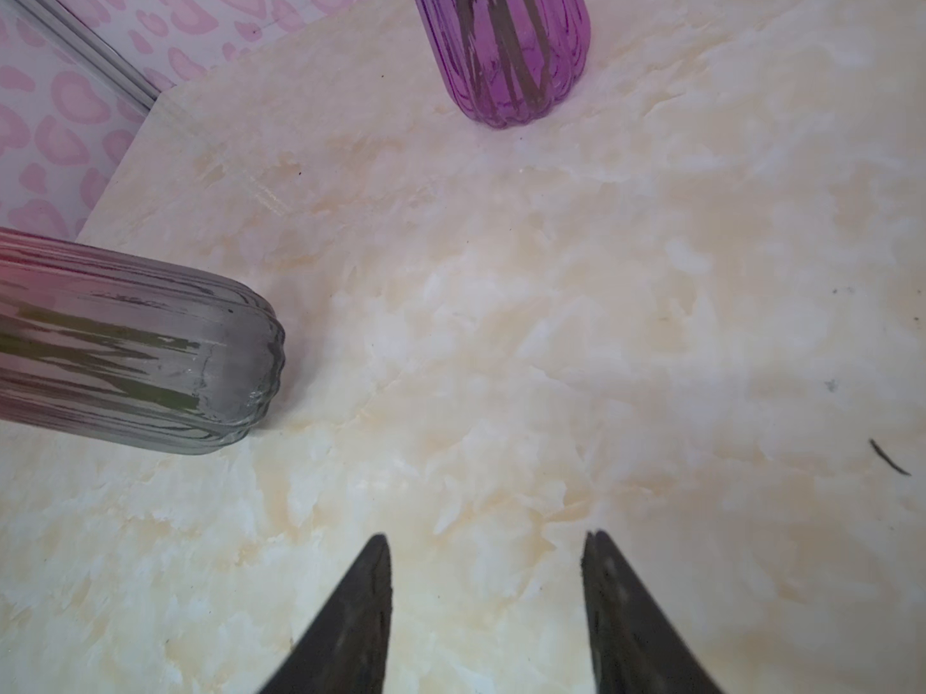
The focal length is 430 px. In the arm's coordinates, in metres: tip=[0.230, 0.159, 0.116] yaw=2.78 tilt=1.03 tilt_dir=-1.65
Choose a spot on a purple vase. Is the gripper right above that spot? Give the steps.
Purple vase: at (504, 30)
Where the gripper would land: (588, 560)
Gap right in the image ~ -0.003 m
Gap up in the image ~ 0.253 m
Image right, in the arm's axes = (cos(yaw), sin(yaw)) = (cos(2.78), sin(2.78)) = (-0.935, 0.354)
Image up, in the arm's axes = (-sin(yaw), cos(yaw)) = (-0.354, -0.935)
Move = gap right * image right + gap up * image up = -0.003 * (-0.935, 0.354) + 0.253 * (-0.354, -0.935) = (-0.087, -0.238) m
Target = tip + move = (0.230, 0.159) + (-0.087, -0.238) = (0.143, -0.079) m
Distance to move = sqrt((-0.087)**2 + (-0.238)**2) = 0.253 m
Lined up (within 0.02 m)? 0.253 >= 0.02, so no
